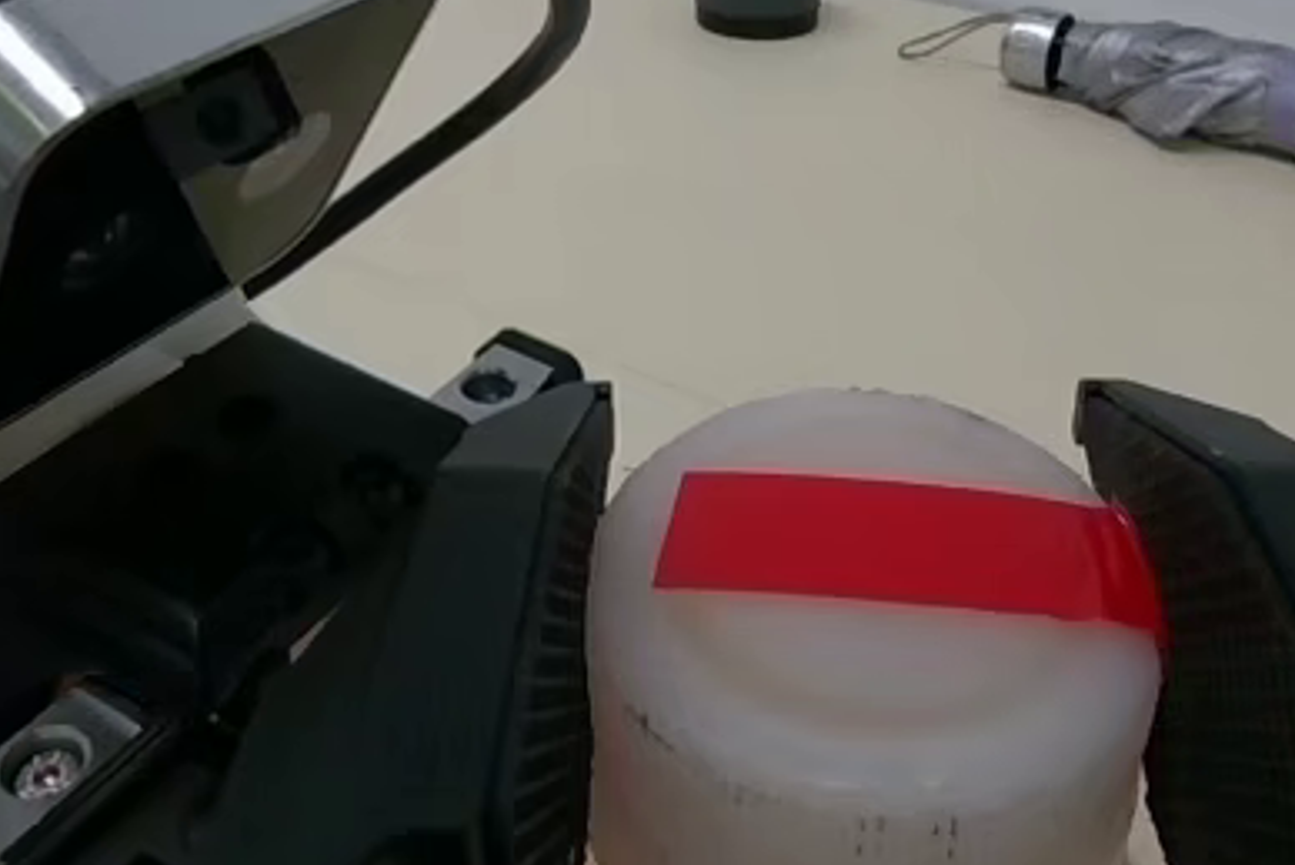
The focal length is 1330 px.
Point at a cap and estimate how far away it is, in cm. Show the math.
Position in the image: (879, 689)
Endpoints: (595, 711), (1153, 711)
Apparent size = 1153 − 595 = 558 px
Real size ≈ 3.4 cm
Distance from the camera = focal length × real size / apparent size = 1330 × 3.4 / 558 = 8.1 cm
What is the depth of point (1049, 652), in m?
0.079
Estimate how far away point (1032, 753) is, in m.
0.075
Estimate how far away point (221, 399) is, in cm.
14.0
